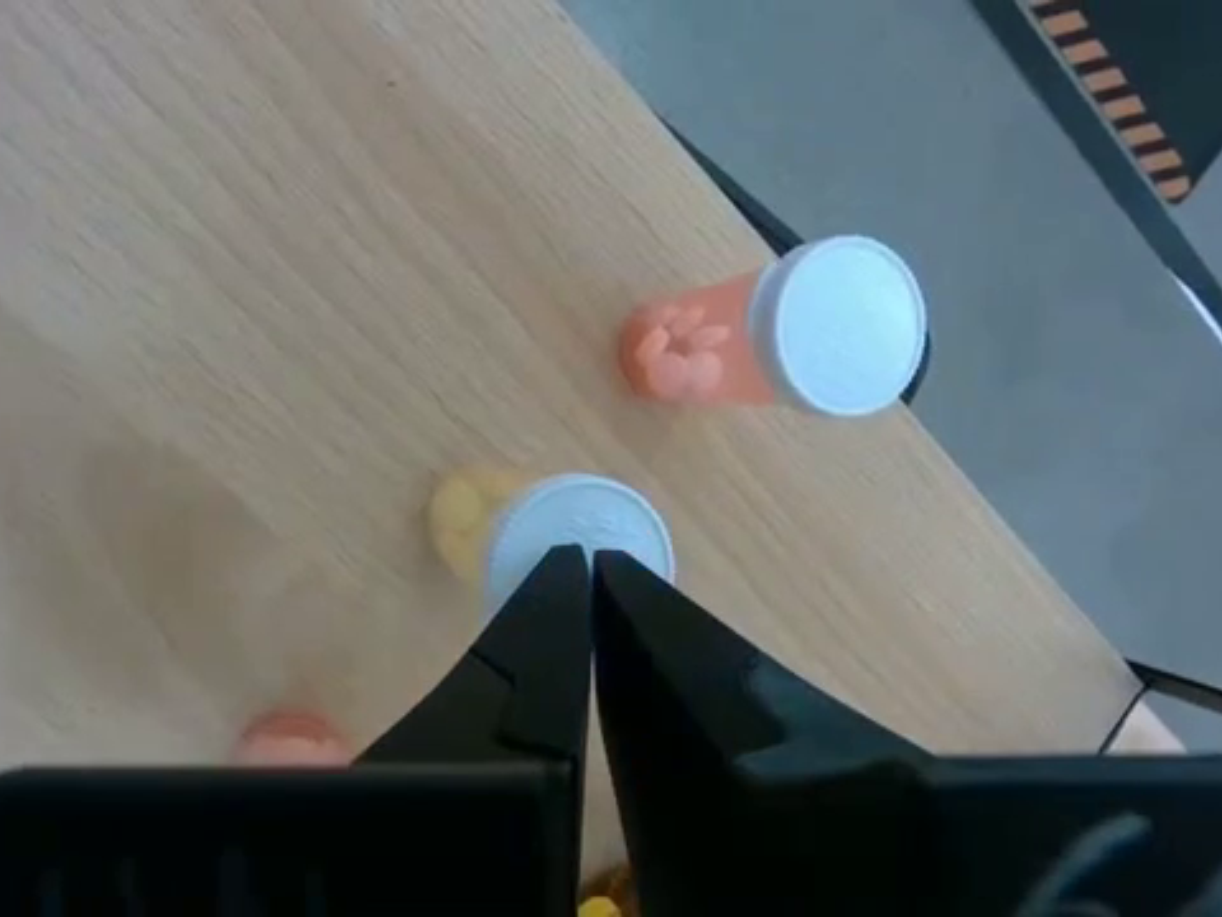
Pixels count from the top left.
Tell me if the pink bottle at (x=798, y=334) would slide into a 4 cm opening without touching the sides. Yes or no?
yes

